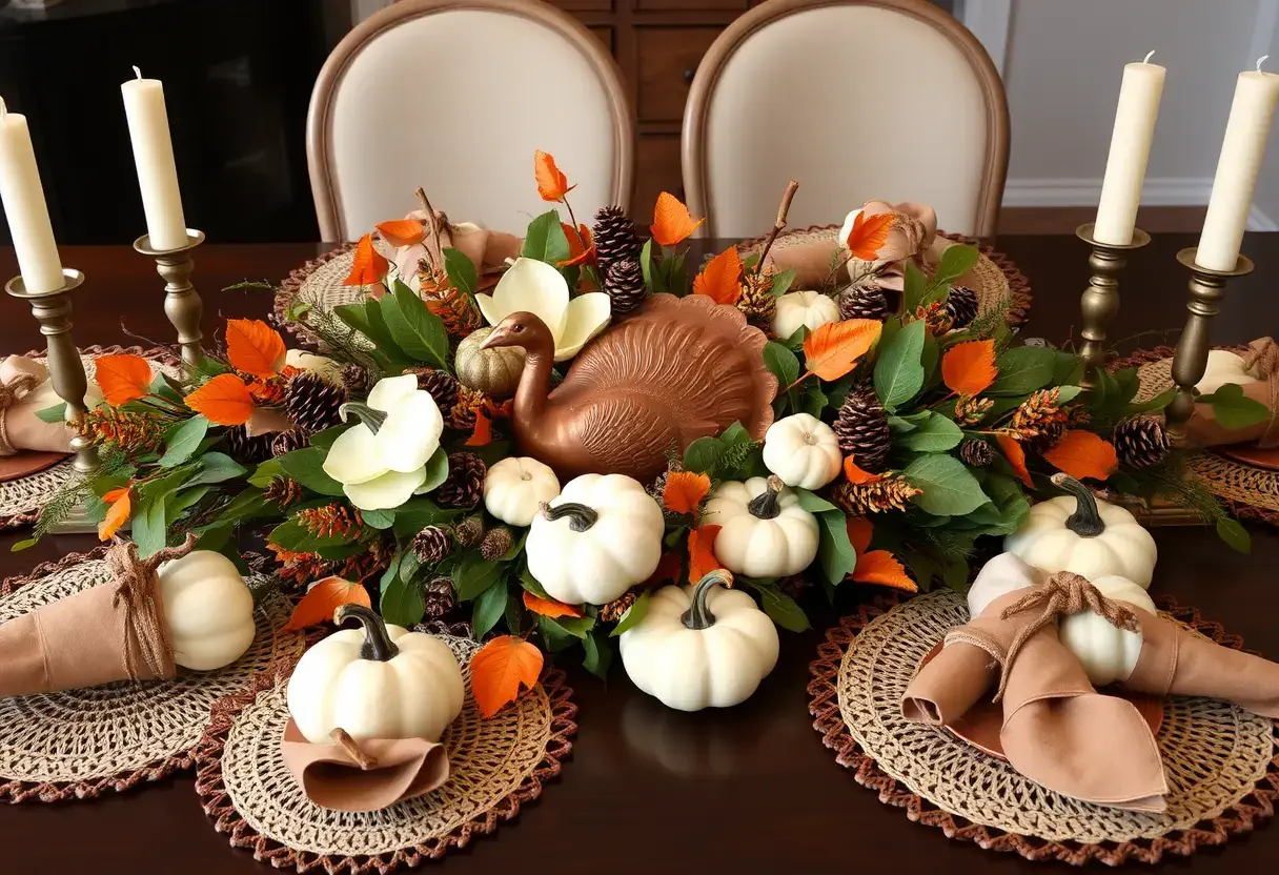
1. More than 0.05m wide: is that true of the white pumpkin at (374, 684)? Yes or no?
Yes
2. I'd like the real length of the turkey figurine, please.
Approximately 0.21m
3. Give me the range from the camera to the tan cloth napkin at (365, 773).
Approximately 1.26m
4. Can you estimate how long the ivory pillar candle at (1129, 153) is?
Approximately 0.16m
